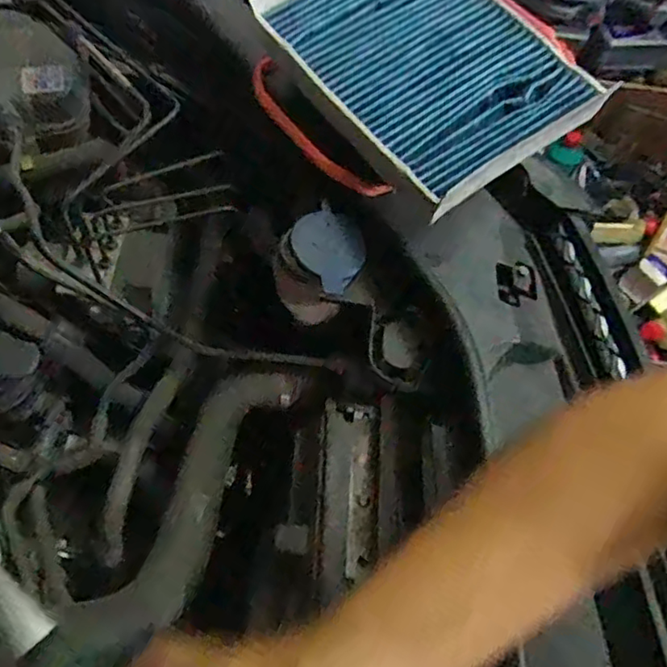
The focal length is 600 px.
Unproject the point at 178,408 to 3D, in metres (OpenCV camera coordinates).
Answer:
(-0.152, 0.073, 0.569)

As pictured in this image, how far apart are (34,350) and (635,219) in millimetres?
1719

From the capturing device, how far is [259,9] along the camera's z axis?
51.5 cm

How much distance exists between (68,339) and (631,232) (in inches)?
63.55

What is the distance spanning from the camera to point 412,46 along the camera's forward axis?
0.527m

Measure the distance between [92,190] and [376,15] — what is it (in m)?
0.316

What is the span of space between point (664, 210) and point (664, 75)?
1.229 ft

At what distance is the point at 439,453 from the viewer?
440 mm

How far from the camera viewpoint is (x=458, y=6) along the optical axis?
0.546 m

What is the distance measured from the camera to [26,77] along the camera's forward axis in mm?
545

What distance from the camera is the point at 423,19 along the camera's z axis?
537mm

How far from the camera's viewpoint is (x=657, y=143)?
1779 mm

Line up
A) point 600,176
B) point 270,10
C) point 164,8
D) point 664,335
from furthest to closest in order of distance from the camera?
point 600,176 > point 664,335 > point 164,8 > point 270,10

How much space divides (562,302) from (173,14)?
0.519 m

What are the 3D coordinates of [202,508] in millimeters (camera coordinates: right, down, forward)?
(-119, 156, 527)

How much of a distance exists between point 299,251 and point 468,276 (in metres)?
0.167

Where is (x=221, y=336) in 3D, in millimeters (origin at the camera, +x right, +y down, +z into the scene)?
(-113, 3, 586)

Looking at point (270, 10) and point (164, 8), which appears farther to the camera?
point (164, 8)

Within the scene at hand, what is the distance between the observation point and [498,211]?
61.7 centimetres

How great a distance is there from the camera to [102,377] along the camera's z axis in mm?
568

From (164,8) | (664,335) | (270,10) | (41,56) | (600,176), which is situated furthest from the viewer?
(600,176)

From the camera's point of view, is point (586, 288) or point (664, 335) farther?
point (664, 335)
